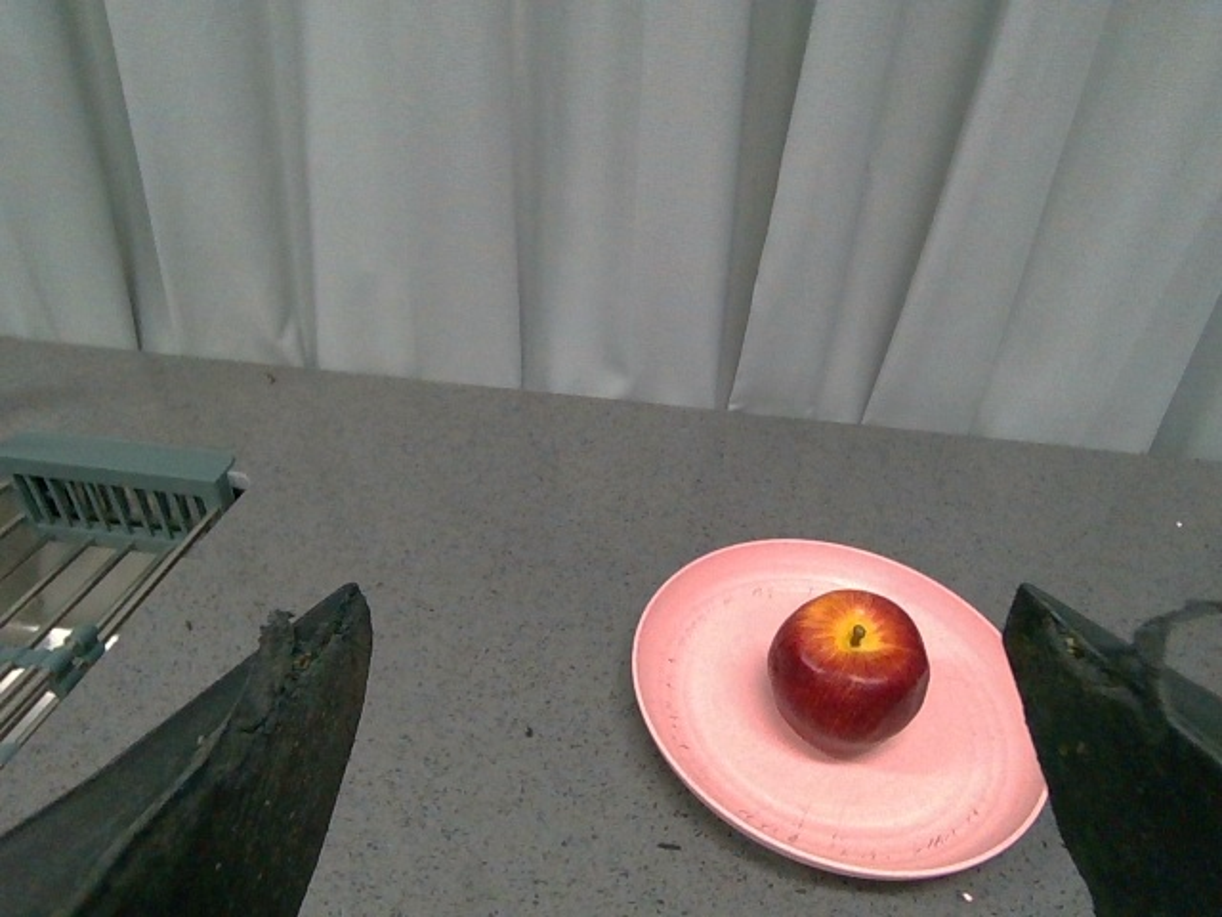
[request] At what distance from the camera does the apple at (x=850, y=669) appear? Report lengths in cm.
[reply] 37.4cm
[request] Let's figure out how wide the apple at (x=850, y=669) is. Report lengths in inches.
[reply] 3.2in
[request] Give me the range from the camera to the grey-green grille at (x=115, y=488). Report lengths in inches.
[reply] 24.4in
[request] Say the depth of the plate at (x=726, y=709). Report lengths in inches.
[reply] 16.9in
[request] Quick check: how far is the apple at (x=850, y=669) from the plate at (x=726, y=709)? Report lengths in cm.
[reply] 8.5cm
